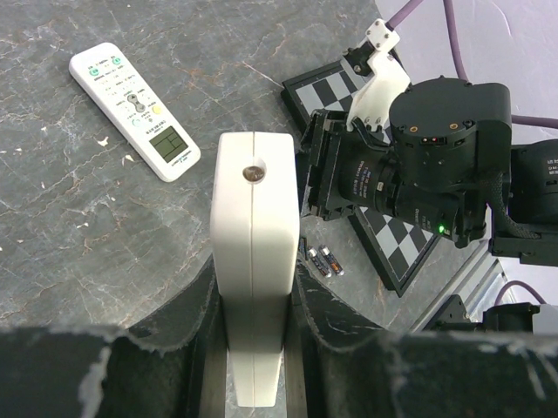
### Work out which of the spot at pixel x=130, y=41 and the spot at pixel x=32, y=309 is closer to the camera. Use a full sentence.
Of the spot at pixel x=32, y=309 and the spot at pixel x=130, y=41, the one nearer the lens is the spot at pixel x=32, y=309.

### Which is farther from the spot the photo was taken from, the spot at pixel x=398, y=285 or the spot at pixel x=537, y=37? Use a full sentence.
Between the spot at pixel x=398, y=285 and the spot at pixel x=537, y=37, the greater distance from the camera belongs to the spot at pixel x=537, y=37.

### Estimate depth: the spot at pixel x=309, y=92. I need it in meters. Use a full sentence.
The distance between the lens and the spot at pixel x=309, y=92 is 0.489 m.

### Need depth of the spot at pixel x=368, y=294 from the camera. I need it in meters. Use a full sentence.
The camera sees the spot at pixel x=368, y=294 at a depth of 0.494 m.

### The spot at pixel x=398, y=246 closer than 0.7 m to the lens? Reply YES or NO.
YES

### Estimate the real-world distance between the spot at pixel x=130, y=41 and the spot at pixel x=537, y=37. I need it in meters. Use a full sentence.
A string stretched from the spot at pixel x=130, y=41 to the spot at pixel x=537, y=37 would measure 0.620 m.

